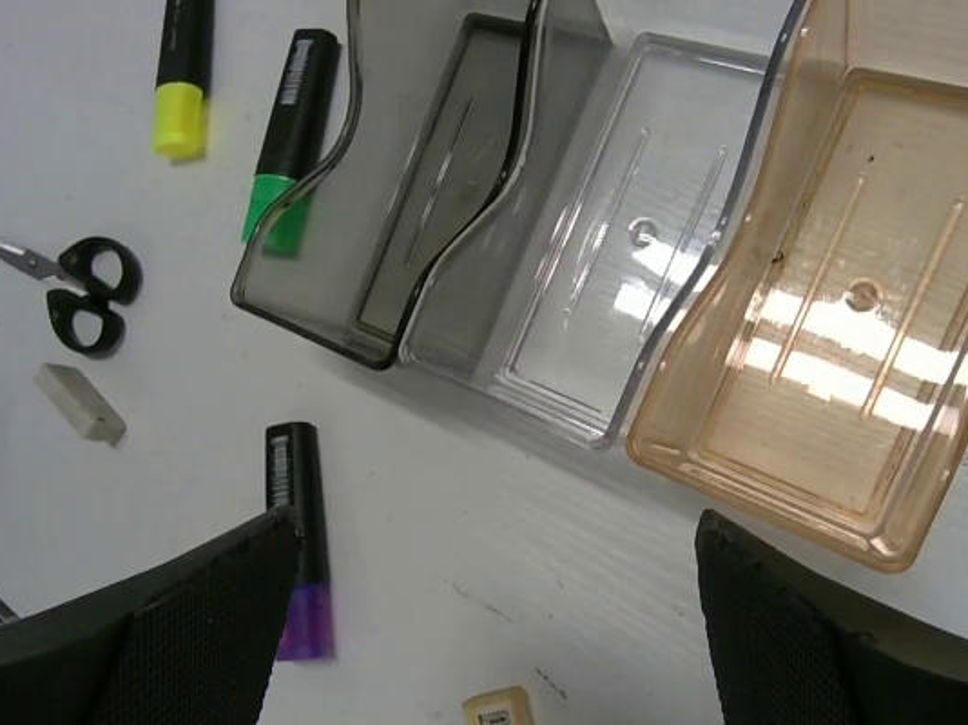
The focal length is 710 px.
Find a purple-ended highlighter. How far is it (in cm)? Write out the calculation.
Location: (290, 443)
Opposite edges: (291, 422), (305, 658)
Span in the image = sqrt((305 - 291)^2 + (658 - 422)^2) = 236 px
True span ≈ 10.3 cm
Distance = focal length * true span / span in the image = 710 * 10.3 / 236 = 31.0 cm
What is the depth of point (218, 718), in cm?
11.1
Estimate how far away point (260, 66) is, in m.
0.355
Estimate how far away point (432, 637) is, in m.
0.297
